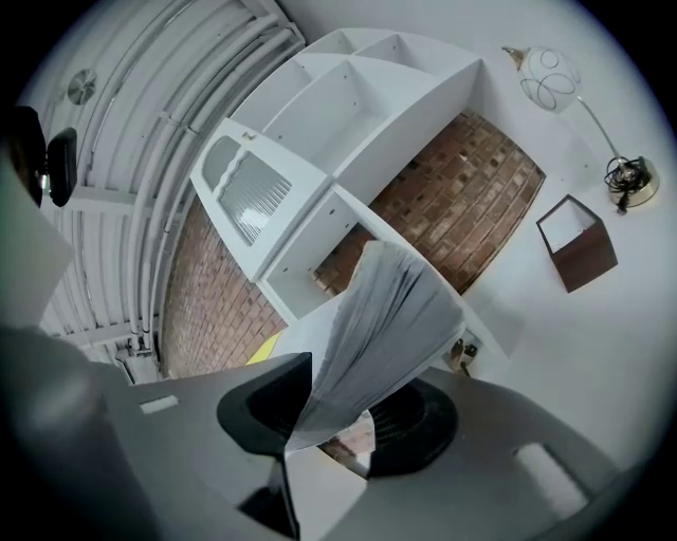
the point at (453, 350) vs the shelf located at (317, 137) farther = The shelf located at (317, 137).
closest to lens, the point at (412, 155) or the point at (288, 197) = The point at (288, 197).
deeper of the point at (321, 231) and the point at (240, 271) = The point at (240, 271).
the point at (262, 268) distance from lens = 363 millimetres.
